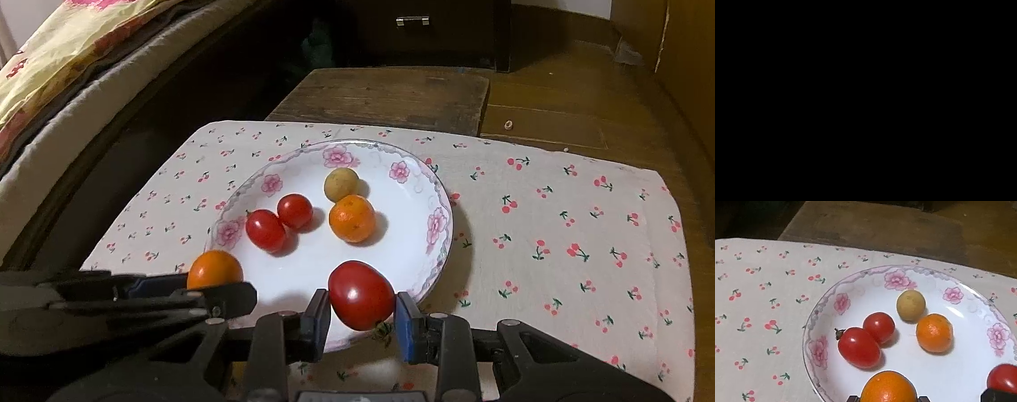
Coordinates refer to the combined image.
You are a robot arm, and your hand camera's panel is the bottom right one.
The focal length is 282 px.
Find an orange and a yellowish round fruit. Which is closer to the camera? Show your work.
Orange: pixel (888, 401), depth ≈ 14.0 cm
Yellowish round fruit: pixel (910, 305), depth ≈ 26.0 cm
Comparison: 14.0 < 26.0
Closer: orange
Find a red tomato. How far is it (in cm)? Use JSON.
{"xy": [1011, 380], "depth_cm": 17.3}
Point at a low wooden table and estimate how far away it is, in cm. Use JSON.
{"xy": [876, 221], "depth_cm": 41.7}
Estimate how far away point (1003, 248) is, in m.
0.92
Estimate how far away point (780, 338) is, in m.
0.25
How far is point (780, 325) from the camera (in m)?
0.26
